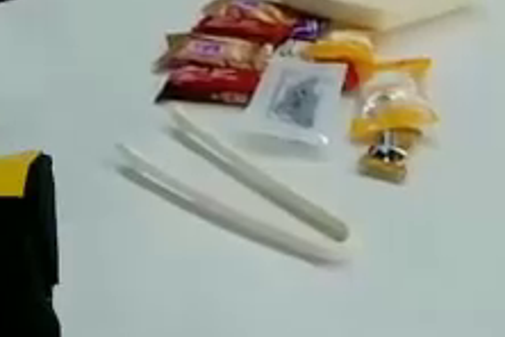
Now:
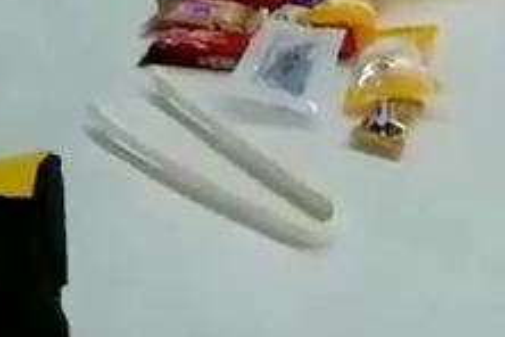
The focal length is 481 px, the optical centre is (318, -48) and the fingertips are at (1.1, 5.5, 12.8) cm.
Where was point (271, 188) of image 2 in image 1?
[290, 212]
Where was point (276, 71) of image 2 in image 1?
[286, 106]
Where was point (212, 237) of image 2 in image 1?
[237, 260]
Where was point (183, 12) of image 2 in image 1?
[193, 50]
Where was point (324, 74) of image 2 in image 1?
[330, 106]
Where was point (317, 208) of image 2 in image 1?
[333, 230]
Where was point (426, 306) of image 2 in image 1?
[434, 312]
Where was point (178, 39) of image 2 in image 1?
[192, 77]
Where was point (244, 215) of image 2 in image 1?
[266, 238]
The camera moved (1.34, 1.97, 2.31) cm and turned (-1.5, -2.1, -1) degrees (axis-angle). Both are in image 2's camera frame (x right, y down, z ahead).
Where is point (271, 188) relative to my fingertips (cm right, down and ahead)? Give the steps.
Match in image 1: (290, 212)
Lens distortion: large, but it has little effect on this depth
Corrected for the turn = (290, 212) rotated by (1.5, 2.1, 1) degrees = (304, 195)
Shift in x = 304 - 271 = 33 px
Pixels from centre = 304 - 318 = -14 px
Depth = (focal length * move right - pixels from centre * move ahead) / shift = (481 * 1.34 - (-14) * 2.31) / 33 = (644.54 - (-32.34)) / 33 = 676.88 / 33 = 20.5 cm
Right of the camera ≈ -2.2 cm
Down from the camera ≈ 11.0 cm
From the fingertips = (right, down, depth) - fingertips = (-2.2, 11.0, 20.5) - (1.1, 5.5, 12.8) = (-3.3, 5.5, 7.7) cm
Between the fingers? no
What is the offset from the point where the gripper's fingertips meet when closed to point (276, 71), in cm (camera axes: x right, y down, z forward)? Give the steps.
Match in image 1: (286, 106)
Lens distortion: small
Corrected for the turn = (286, 106) rotated by (1.5, 2.1, 1) degrees = (301, 92)
Shift in x = 301 - 276 = 25 px
Pixels from centre = 301 - 318 = -17 px
Depth = (focal length * move right - pixels from centre * move ahead) / shift = (481 * 1.34 - (-17) * 2.31) / 25 = (644.54 - (-39.27)) / 25 = 683.81 / 25 = 27.4 cm
Right of the camera ≈ -2.5 cm
Down from the camera ≈ 7.0 cm
From the fingertips = (right, down, depth) - fingertips = (-2.5, 7.0, 27.4) - (1.1, 5.5, 12.8) = (-3.6, 1.5, 14.6) cm
Between the fingers? no
